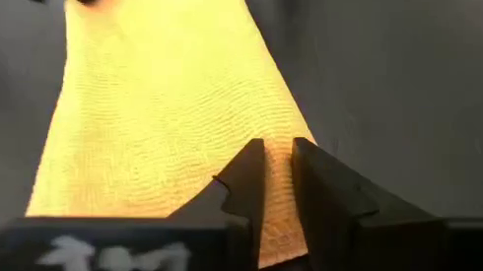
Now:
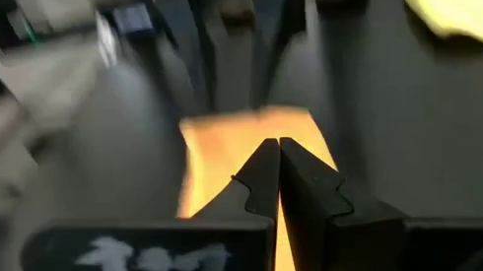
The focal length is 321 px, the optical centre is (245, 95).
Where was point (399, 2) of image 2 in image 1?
out of view
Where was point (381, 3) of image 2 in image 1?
out of view
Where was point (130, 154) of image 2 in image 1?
[18, 43]
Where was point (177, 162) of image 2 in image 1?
hidden
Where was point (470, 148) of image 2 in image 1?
[414, 18]
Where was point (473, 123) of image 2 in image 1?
out of view
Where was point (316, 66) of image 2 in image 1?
out of view
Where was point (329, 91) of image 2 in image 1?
out of view
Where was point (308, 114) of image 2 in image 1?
out of view
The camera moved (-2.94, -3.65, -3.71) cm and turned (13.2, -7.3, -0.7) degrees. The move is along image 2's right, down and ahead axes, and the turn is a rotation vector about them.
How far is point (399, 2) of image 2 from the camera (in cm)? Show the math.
Same point in image 1: out of view, so can't triangulate
Estimated depth ≈ 38.3 cm
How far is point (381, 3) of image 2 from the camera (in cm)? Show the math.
Same point in image 1: out of view, so can't triangulate
Estimated depth ≈ 39.2 cm
